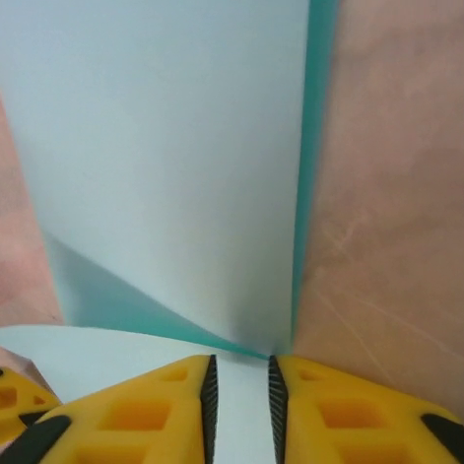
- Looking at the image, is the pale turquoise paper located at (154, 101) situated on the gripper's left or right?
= left
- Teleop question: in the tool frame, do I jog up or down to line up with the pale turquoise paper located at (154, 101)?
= up
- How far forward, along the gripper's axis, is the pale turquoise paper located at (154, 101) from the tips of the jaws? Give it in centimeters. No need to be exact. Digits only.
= 2
